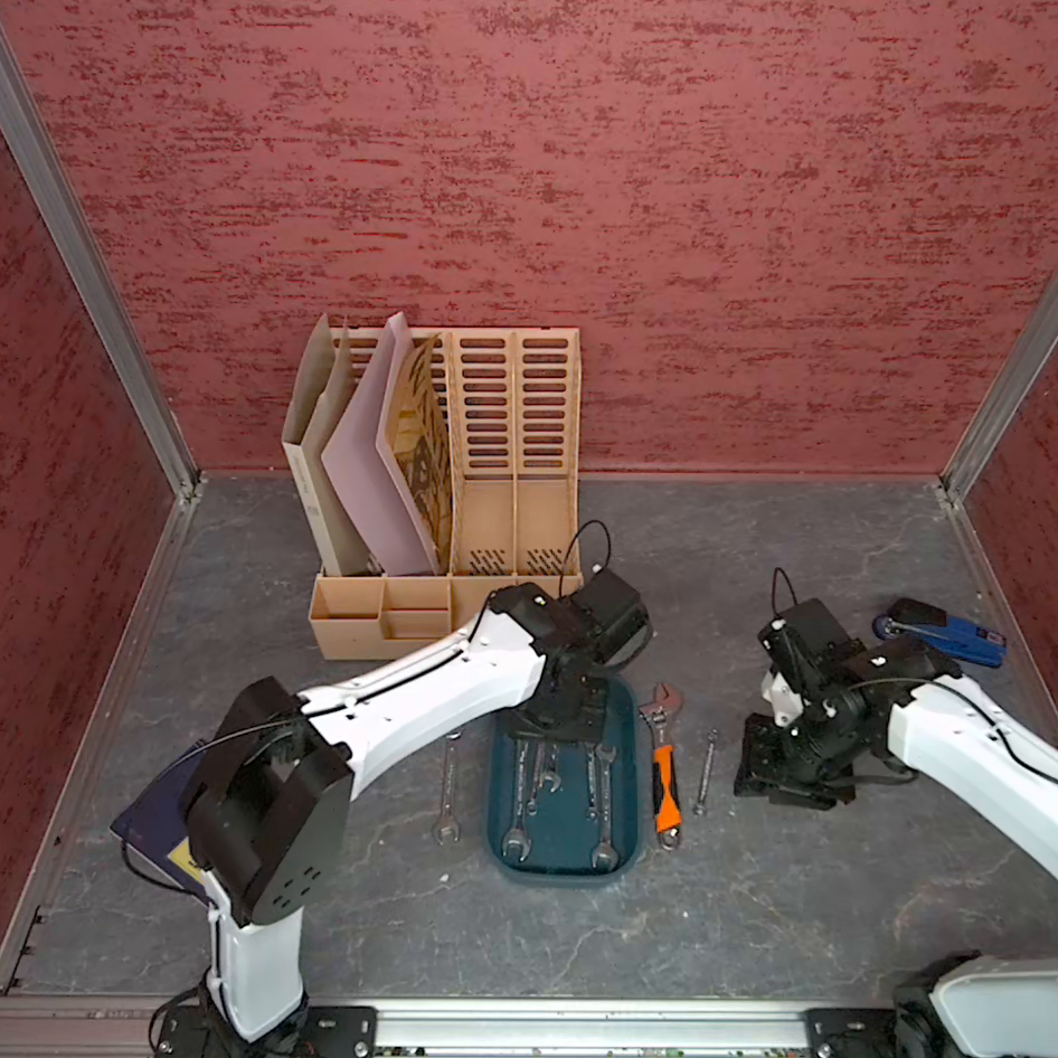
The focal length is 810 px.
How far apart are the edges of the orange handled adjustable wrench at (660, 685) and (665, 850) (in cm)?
19.3
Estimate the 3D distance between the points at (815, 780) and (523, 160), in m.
0.704
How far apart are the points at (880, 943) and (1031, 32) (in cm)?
92.3
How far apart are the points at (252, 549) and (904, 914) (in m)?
0.925
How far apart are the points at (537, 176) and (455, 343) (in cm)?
22.2
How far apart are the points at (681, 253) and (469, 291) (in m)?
0.265
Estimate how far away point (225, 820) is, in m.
0.498
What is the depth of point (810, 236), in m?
0.965
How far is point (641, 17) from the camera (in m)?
0.784
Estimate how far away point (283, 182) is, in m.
0.912
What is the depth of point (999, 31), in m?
0.798
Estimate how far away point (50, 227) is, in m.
0.927
